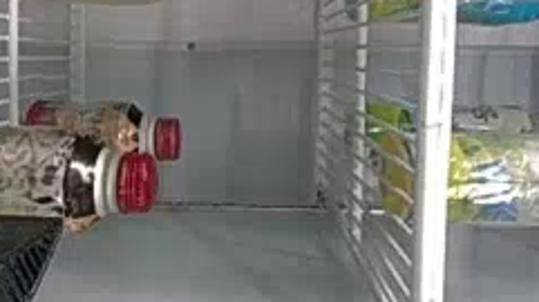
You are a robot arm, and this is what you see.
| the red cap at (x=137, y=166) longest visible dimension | 0.035 m. |
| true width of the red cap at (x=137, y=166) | 0.024 m. |
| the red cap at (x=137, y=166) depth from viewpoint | 0.289 m. |
